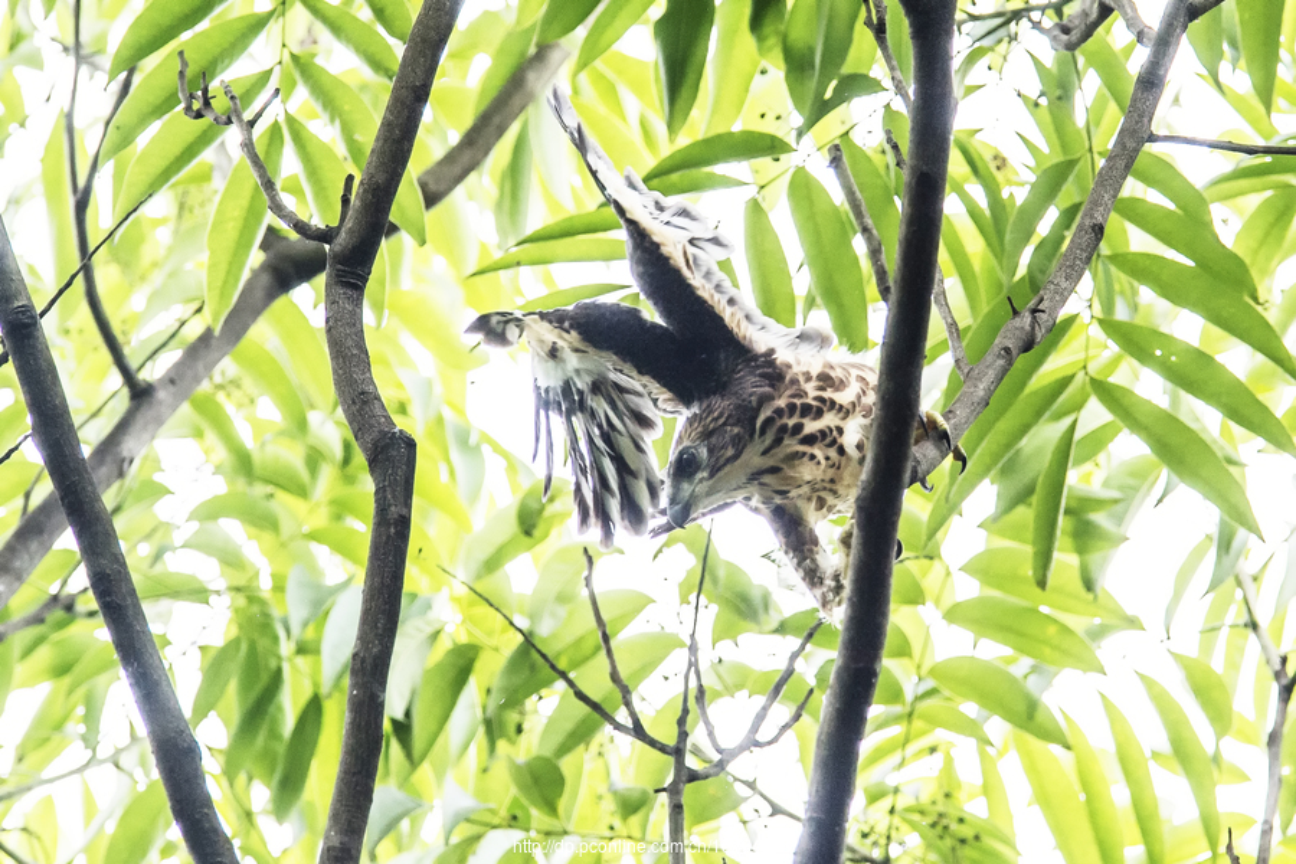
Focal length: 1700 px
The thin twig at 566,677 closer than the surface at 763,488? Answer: yep
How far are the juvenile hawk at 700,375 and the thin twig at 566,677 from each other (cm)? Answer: 22.4 centimetres
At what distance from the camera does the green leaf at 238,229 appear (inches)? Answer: 40.3 inches
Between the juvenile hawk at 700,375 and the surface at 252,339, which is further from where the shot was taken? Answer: the surface at 252,339
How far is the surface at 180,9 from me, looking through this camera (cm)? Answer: 95.1 centimetres
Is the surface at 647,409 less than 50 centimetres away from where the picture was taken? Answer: nope
